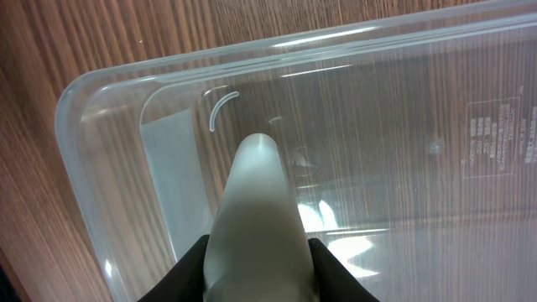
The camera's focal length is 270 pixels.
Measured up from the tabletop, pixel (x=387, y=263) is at 0.000 m.
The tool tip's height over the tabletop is 0.095 m.
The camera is 0.176 m above the tabletop.
